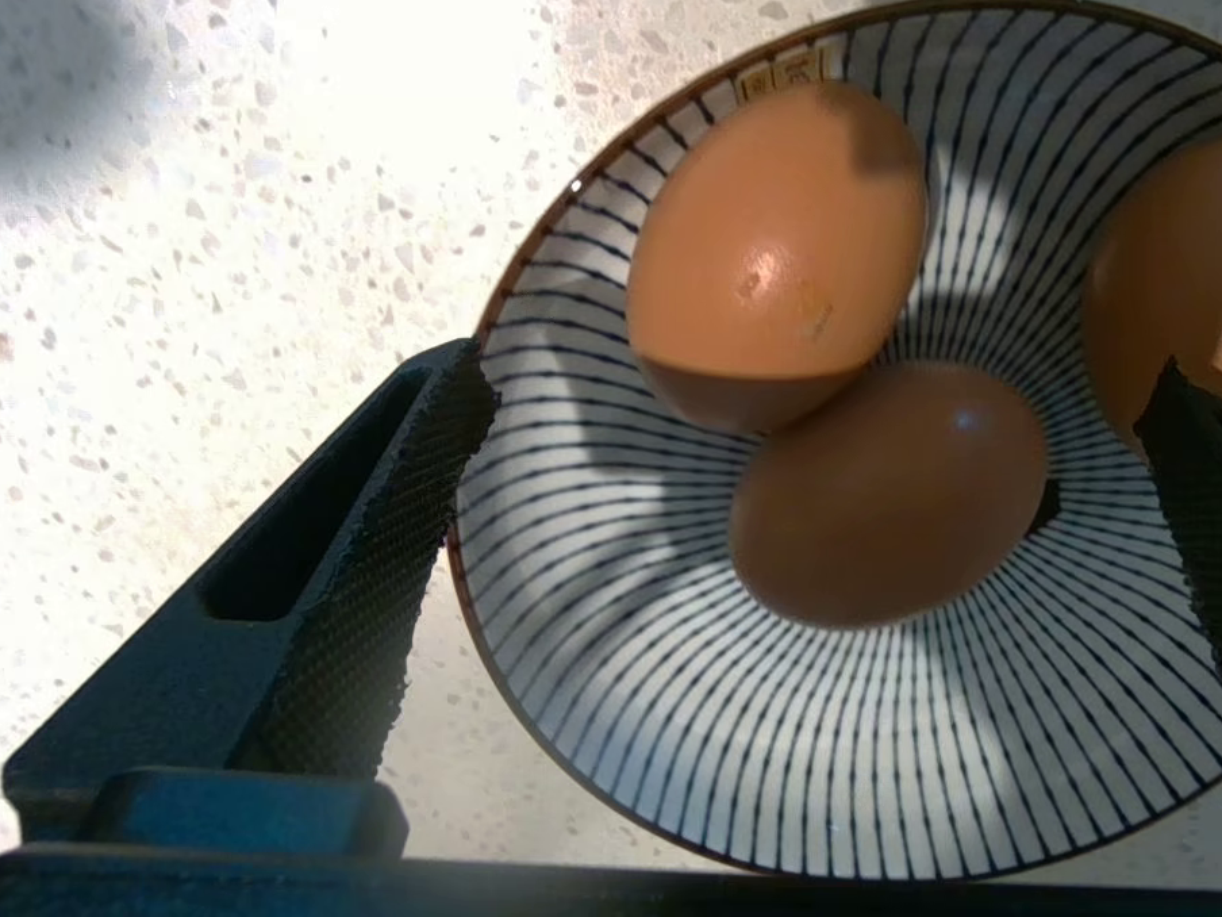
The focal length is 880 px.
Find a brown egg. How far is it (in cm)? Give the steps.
Position in the image: (786, 225)
Opposite edges: (694, 420), (860, 89)
Size in the image = sqrt((860 - 694)^2 + (420 - 89)^2) = 370 px
Real size ≈ 5.5 cm
Distance = focal length * real size / size in the image = 880 * 5.5 / 370 = 13.1 cm
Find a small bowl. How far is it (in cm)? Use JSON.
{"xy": [960, 743], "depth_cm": 21.0}
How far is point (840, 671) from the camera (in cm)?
20.5
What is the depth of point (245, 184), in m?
0.16
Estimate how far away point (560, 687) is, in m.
0.18
